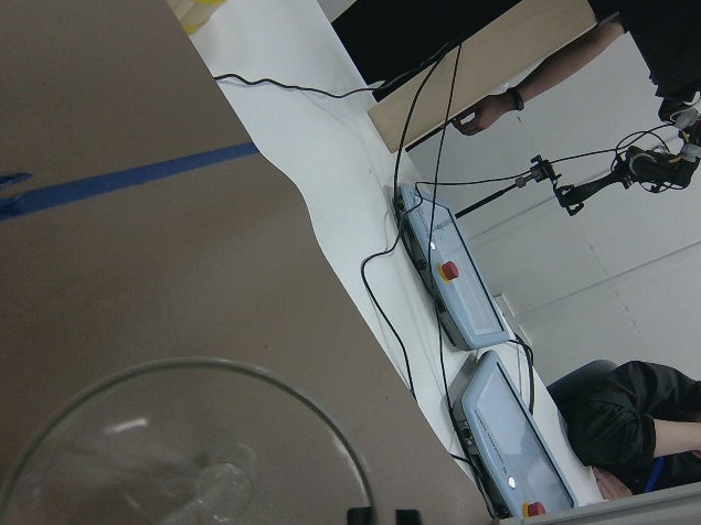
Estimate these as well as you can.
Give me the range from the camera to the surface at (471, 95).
89.4 cm
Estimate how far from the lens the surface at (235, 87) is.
62.9 cm
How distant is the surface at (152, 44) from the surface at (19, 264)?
20.4 cm
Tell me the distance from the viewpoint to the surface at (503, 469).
69.8 cm
